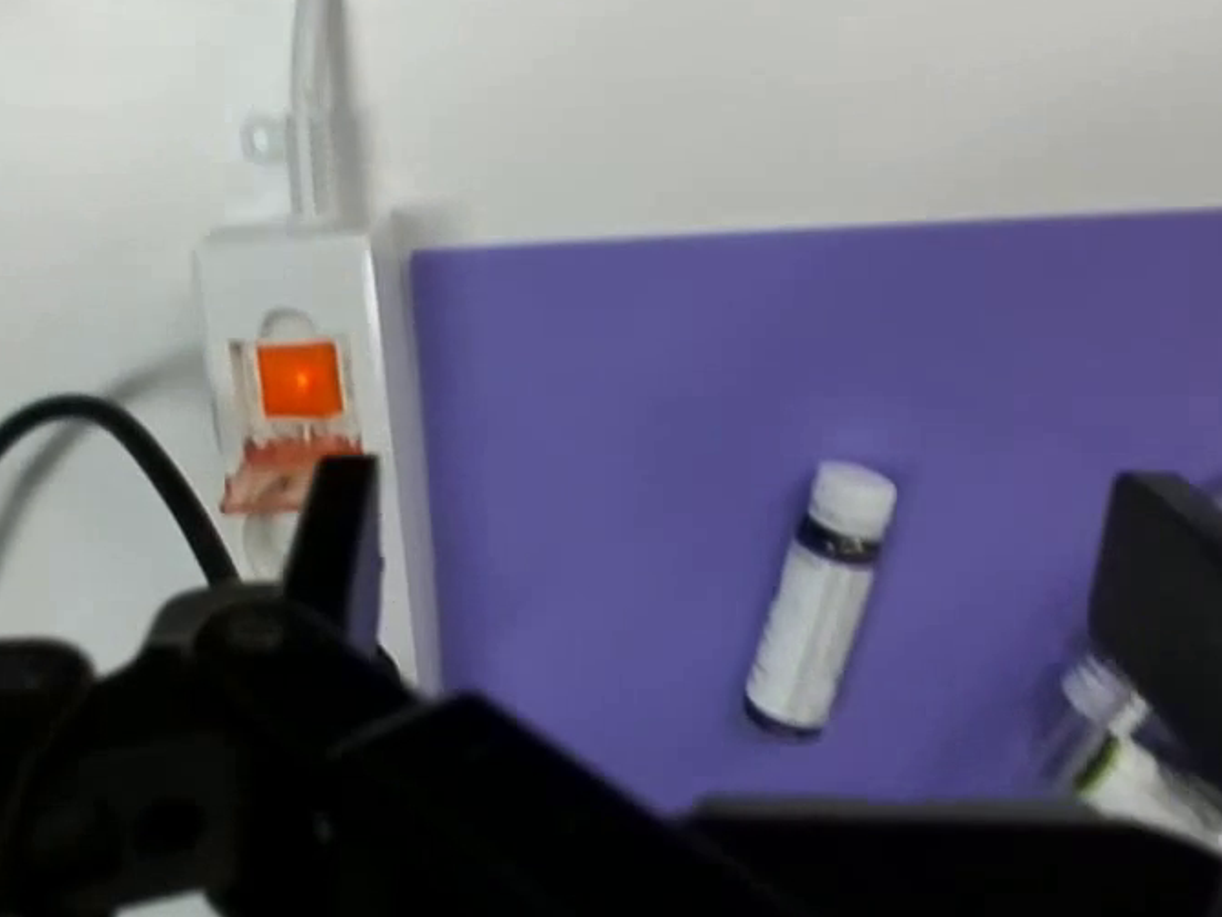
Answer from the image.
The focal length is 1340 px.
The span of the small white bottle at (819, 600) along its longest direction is 8.2cm.
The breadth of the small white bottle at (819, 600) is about 2.6cm.
